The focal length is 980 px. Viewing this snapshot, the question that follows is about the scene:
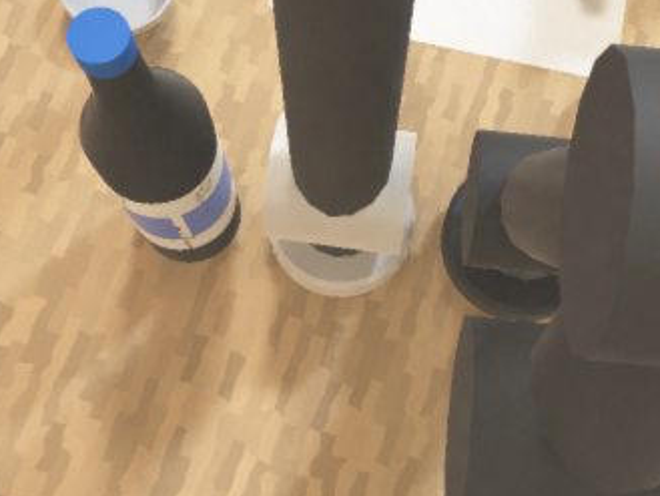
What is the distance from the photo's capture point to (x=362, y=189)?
58.3 centimetres

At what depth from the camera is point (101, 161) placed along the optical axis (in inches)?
22.31

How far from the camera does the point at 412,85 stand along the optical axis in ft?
2.58

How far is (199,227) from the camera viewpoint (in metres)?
0.68

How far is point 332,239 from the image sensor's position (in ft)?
2.10

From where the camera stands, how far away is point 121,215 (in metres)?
0.76

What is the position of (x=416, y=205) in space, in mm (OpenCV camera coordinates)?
(67, -33, 762)

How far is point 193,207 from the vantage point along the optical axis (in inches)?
25.03

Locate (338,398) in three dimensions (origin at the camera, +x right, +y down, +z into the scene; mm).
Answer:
(6, 109, 726)

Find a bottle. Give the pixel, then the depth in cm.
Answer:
(153, 143), 54.9 cm

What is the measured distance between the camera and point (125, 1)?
0.81 meters
